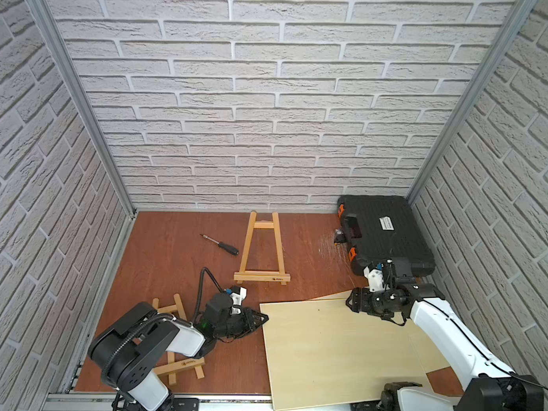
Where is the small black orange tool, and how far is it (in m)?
(340, 238), 1.131 m
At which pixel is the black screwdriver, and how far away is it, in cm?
(231, 249), 109.0 cm
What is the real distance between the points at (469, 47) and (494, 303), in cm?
71.6
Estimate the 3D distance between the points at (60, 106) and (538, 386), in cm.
119.3
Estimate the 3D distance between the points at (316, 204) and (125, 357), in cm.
98.8
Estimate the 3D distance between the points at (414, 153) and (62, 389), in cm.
140.2
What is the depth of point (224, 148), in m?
1.046
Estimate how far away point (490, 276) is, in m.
0.810
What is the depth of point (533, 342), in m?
0.686
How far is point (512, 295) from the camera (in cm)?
74.0
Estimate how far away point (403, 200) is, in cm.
118.9
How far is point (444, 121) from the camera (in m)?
0.962
